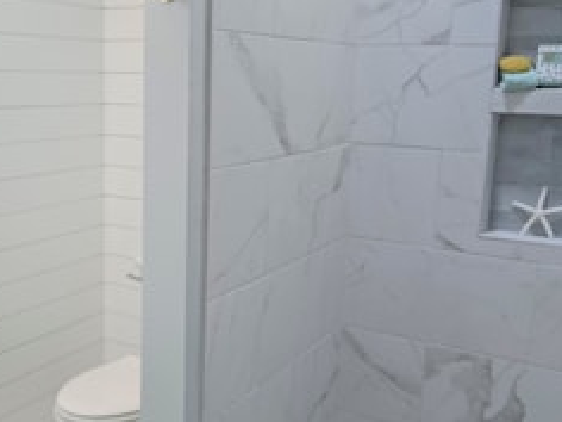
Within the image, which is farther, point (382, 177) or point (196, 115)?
point (382, 177)

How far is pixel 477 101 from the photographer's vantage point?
2477mm

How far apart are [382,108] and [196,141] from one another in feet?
3.31

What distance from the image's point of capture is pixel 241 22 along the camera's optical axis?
1.87 meters

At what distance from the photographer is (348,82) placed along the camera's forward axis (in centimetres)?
256

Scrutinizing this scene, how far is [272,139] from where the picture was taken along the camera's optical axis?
81.6 inches

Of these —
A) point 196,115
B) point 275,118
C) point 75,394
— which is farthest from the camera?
point 75,394

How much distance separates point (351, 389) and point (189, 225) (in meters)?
1.24

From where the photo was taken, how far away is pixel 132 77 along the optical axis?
296 centimetres

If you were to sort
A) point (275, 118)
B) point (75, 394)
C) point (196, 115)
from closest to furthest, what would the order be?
point (196, 115)
point (275, 118)
point (75, 394)

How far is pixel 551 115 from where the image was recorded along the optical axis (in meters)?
2.43

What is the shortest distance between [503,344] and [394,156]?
2.26 feet

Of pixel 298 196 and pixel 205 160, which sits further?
pixel 298 196

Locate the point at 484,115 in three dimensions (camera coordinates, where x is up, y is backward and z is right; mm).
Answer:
(296, -2476, 611)

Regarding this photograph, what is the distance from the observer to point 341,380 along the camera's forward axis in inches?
109

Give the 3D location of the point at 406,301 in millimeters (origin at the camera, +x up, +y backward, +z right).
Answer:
(-306, -2652, 404)

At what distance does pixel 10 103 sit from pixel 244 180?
43.4 inches

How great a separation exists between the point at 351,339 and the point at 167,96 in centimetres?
133

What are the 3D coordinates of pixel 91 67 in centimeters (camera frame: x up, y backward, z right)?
(57, -294, -76)

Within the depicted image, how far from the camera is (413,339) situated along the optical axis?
2652 mm

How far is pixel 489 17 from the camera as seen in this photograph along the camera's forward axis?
2.43 metres

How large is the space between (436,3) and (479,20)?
0.14 metres

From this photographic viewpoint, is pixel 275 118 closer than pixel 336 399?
Yes
